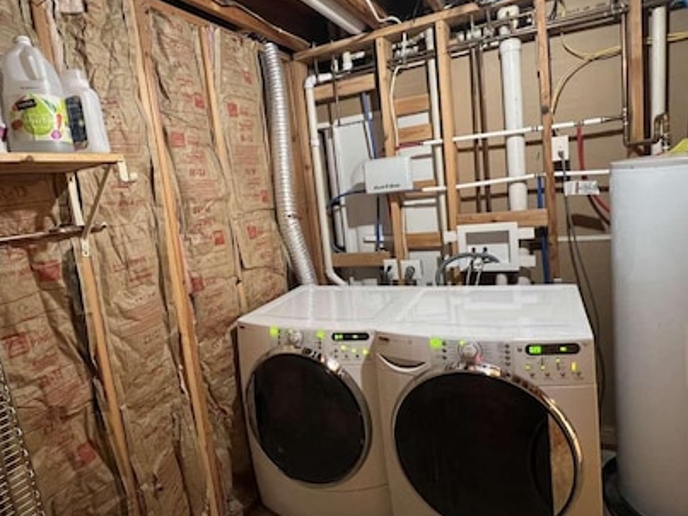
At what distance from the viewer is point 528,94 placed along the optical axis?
7.11 feet

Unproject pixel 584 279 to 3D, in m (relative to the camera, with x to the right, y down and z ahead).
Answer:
(1.12, 0.10, 2.21)

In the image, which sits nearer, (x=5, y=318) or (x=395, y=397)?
(x=5, y=318)

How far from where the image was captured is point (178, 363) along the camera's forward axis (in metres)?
1.69

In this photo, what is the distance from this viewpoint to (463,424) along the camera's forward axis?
1.44 m

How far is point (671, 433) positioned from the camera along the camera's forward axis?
159 cm

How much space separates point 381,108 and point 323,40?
67 cm

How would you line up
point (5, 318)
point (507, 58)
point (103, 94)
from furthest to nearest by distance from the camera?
1. point (507, 58)
2. point (103, 94)
3. point (5, 318)

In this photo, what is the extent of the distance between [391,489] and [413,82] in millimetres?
1903

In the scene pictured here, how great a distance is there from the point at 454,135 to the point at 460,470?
154cm

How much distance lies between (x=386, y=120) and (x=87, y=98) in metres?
1.48

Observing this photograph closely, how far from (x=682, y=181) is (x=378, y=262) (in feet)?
4.50

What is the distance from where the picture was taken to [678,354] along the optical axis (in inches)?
60.2

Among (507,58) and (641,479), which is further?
(507,58)

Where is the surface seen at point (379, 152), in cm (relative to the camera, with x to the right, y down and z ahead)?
(18, -58, 246)

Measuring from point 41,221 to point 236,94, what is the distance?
3.71 feet

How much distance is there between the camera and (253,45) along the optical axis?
7.09 ft

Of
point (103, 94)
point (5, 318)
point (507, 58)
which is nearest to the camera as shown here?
point (5, 318)

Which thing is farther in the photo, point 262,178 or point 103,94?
point 262,178

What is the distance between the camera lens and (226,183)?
197 centimetres

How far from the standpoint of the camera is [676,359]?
1.54 m

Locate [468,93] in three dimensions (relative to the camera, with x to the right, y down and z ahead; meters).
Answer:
(0.61, -0.83, 2.26)

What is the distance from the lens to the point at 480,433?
4.69 feet
